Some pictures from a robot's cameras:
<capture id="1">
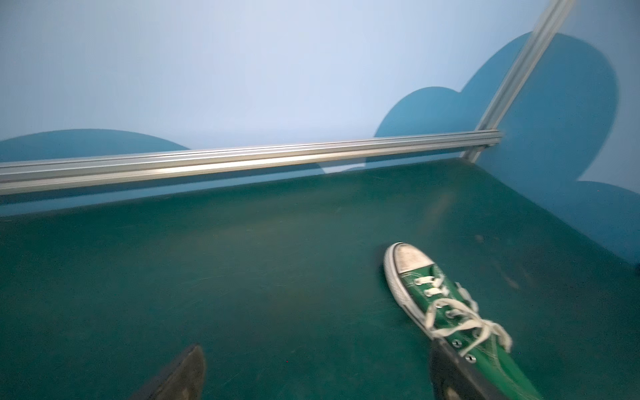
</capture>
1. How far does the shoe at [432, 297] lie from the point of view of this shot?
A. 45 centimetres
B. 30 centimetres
B.
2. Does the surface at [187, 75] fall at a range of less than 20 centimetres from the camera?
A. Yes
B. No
B.
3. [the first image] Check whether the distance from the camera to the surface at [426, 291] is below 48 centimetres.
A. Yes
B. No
A.
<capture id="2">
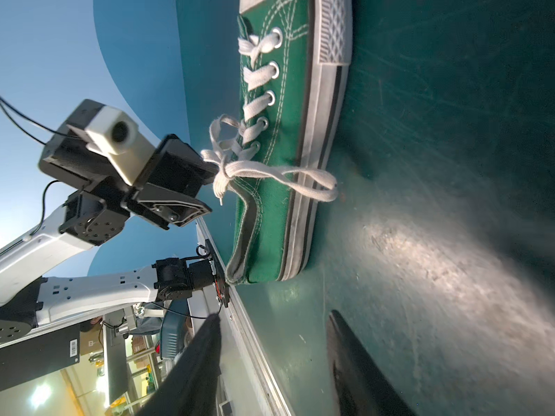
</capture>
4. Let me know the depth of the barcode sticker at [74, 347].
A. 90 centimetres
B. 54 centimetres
A.
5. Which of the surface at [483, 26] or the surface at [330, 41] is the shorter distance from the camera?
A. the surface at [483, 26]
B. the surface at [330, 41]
A.
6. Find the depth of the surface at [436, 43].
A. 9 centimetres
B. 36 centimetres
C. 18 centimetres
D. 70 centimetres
A.
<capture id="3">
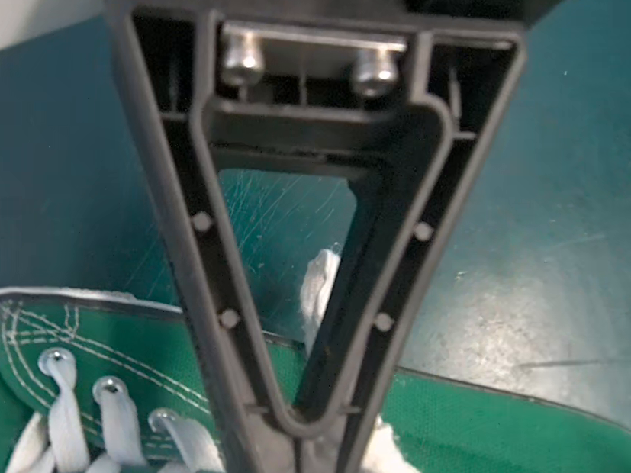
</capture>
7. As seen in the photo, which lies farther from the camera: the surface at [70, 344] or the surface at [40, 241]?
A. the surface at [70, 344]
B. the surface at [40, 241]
B.
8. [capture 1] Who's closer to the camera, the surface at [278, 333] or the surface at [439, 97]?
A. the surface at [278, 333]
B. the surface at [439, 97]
A.
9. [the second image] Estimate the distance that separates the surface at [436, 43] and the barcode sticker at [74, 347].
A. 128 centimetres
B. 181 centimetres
A.
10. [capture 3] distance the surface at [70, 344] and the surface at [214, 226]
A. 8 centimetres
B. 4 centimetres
A.
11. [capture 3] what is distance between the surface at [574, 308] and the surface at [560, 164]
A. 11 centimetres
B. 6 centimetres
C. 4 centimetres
B.
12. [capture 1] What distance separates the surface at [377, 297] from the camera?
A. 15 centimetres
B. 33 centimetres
B.
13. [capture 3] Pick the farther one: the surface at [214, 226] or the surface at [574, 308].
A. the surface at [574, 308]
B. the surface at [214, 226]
A.
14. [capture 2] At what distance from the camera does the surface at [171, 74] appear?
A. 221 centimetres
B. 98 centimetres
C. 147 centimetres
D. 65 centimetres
D.
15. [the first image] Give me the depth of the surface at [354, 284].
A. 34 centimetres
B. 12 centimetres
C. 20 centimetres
A.
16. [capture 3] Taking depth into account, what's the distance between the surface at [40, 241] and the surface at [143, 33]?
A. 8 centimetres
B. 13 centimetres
B.
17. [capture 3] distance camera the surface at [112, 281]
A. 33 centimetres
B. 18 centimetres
B.
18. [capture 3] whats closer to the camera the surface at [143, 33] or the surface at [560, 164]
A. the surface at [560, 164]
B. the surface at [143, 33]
B.
